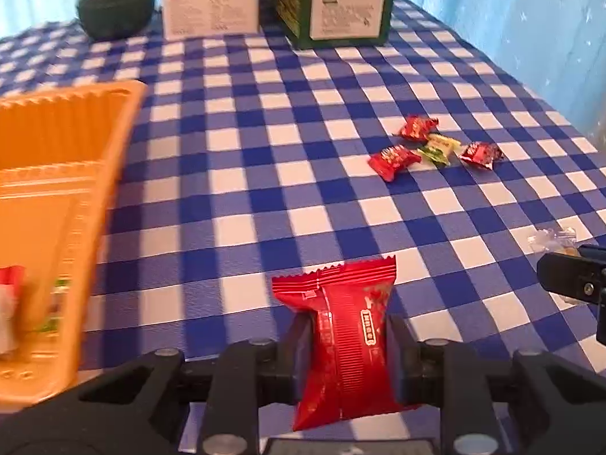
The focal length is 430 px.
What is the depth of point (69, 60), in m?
0.46
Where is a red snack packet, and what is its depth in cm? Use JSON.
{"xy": [348, 382], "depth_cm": 14.0}
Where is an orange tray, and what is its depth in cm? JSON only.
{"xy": [16, 180], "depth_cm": 30.0}
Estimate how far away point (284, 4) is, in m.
0.51
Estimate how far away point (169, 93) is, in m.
0.41
